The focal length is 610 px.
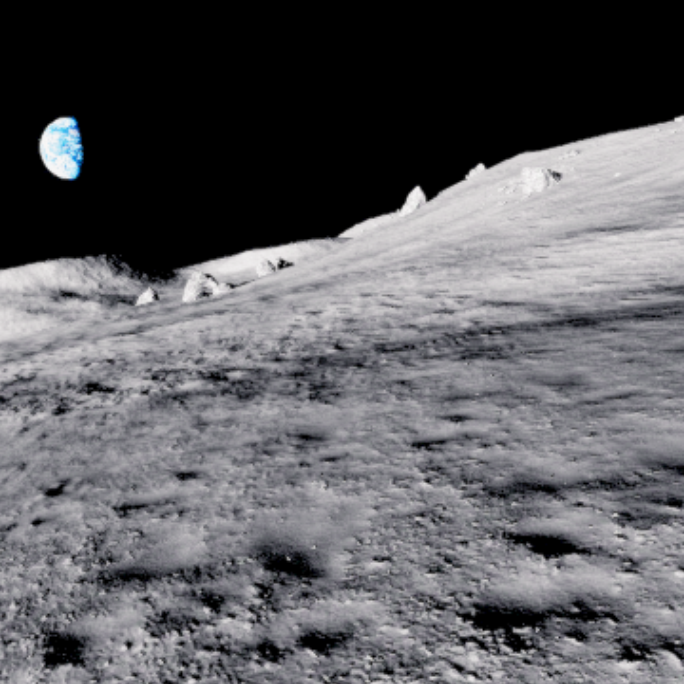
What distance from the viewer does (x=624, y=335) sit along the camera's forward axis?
39.5ft

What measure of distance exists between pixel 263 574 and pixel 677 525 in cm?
364

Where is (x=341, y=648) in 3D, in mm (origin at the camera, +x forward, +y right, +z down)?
(4193, 1, 2192)

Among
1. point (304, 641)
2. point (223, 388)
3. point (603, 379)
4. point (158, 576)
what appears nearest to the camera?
point (304, 641)

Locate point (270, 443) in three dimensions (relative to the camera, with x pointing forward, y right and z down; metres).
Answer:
(9.88, -1.13, 1.68)

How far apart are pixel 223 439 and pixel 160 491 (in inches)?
85.8

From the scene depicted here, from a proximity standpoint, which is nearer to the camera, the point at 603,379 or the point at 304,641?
the point at 304,641

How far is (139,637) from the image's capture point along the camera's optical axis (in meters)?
4.98

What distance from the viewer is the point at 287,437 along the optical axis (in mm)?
9990

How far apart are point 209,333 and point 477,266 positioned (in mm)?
13890

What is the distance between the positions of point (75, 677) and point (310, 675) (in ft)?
6.42

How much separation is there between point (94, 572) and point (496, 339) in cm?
1069

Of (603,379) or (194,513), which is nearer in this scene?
(194,513)

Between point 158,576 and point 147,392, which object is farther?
point 147,392

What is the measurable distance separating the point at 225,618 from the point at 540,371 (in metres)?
7.48

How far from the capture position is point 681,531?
4.64 m

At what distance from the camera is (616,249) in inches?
984

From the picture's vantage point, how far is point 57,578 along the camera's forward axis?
6.52m

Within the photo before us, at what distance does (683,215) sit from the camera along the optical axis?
28.6m

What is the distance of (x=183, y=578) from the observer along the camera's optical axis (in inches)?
230

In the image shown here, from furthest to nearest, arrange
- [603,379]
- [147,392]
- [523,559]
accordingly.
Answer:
[147,392], [603,379], [523,559]

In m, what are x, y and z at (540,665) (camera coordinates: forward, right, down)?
(3.55, 1.23, 2.01)

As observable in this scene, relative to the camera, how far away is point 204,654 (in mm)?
4521
